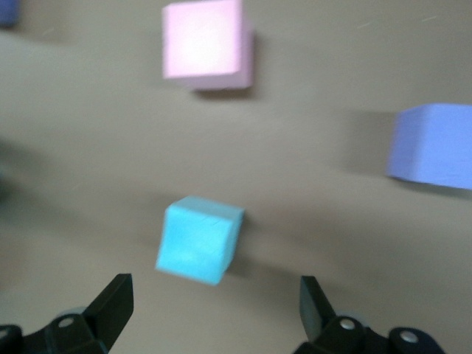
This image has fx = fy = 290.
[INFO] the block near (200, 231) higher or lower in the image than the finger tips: Higher
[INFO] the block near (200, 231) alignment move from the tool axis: Left: 2.1 cm / up: 0.1 cm
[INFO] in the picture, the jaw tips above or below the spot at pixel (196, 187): Below
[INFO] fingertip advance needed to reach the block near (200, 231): 9.1 cm
